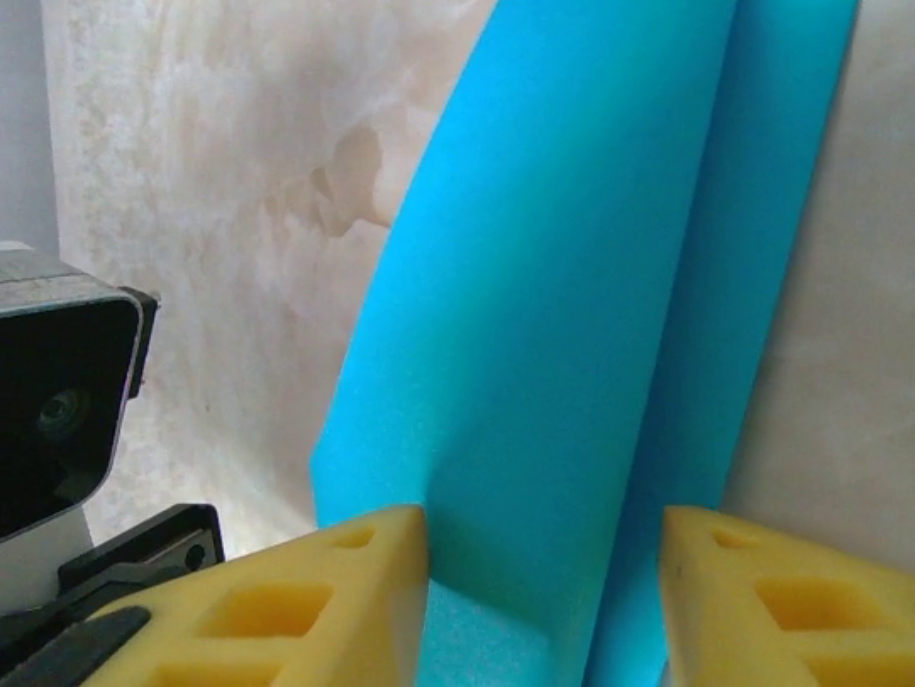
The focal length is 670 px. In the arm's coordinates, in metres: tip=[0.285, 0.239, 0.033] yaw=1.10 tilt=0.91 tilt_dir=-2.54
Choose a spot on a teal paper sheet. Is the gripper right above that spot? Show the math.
Teal paper sheet: at (509, 374)
Spot straight below the gripper: (545, 539)
Offset right in the image ≈ -0.002 m
Offset up in the image ≈ 0.024 m
Image right, in the arm's axes = (cos(yaw), sin(yaw)) = (cos(1.10), sin(1.10)) = (0.454, 0.891)
Image up, in the arm's axes = (-sin(yaw), cos(yaw)) = (-0.891, 0.454)
Move = offset right × image right + offset up × image up = -0.002 × (0.454, 0.891) + 0.024 × (-0.891, 0.454) = (-0.022, 0.009) m
New position = tip + move = (0.285, 0.239) + (-0.022, 0.009) = (0.263, 0.248) m
Distance to move = √((-0.022)² + 0.009²) = 0.024 m
Lined up (within 0.02 m)? 0.024 ≥ 0.02, so no
